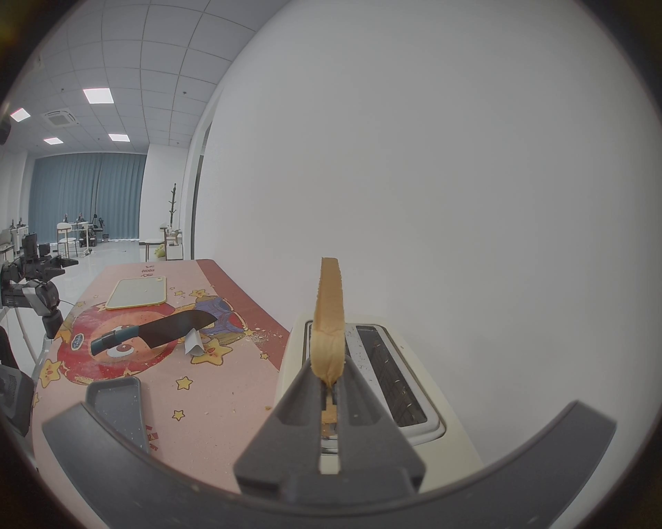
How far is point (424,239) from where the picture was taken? By my estimate, point (424,239) is 21.5 centimeters from the camera.
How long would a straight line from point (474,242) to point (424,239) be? The segment joining point (474,242) and point (424,239) has a length of 6.3 centimeters.
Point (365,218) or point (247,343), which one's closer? Looking at point (247,343) and point (365,218), the camera sits closer to point (365,218).
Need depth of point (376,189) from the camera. By my estimate, point (376,189) is 25.9 centimeters from the camera.
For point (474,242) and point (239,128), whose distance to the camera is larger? Between point (474,242) and point (239,128), the greater distance from the camera belongs to point (239,128).
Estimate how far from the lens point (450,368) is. The range from the camera to point (450,368) is 19.1 centimeters.
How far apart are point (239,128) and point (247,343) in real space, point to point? Point (239,128) and point (247,343) are 93.7 centimeters apart.
